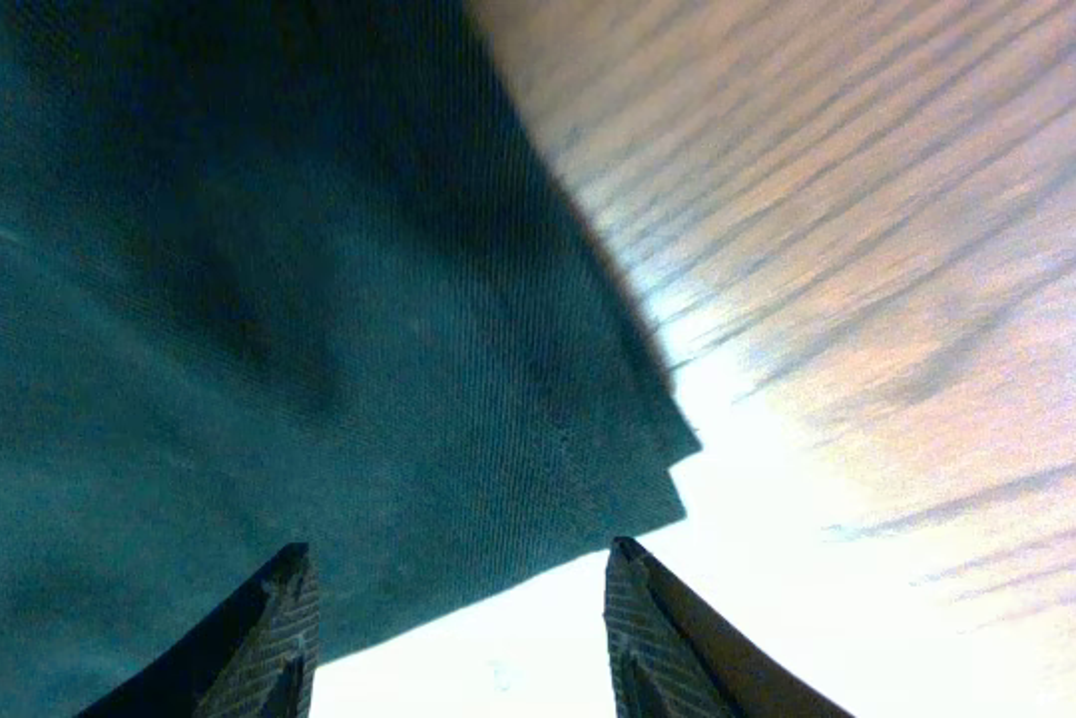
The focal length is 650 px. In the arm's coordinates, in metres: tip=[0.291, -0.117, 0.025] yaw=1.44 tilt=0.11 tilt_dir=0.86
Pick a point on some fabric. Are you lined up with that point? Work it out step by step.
Fabric: at (230, 328)
Going straight down, the gripper lands at: (439, 443)
Error right in the image ≈ -0.036 m
Error up in the image ≈ 0.028 m
Image right, in the arm's axes = (cos(yaw), sin(yaw)) = (cos(1.44), sin(1.44)) = (0.130, 0.991)
Image up, in the arm's axes = (-sin(yaw), cos(yaw)) = (-0.991, 0.130)
Move = error right · image right + error up · image up = -0.036 · (0.130, 0.991) + 0.028 · (-0.991, 0.130) = (-0.032, -0.032) m
Target = tip + move = (0.291, -0.117) + (-0.032, -0.032) = (0.259, -0.149) m
Distance to move = √((-0.032)² + (-0.032)²) = 0.045 m
Lined up (within 0.02 m)? 0.045 ≥ 0.02, so no
